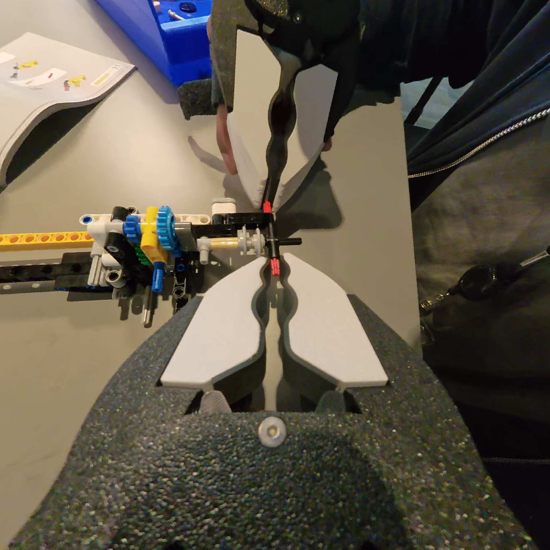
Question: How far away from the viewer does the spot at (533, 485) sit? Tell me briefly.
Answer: Maybe 16.8 cm.

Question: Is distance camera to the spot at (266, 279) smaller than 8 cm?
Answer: Nope

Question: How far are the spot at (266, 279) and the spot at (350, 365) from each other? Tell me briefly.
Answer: Straight line: 6.9 cm.

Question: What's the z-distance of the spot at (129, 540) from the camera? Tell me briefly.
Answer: 3.7 cm from the camera.

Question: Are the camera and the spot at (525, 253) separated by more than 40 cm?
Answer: Nope

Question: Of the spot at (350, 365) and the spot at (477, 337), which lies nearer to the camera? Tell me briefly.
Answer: The spot at (350, 365) sits closer.

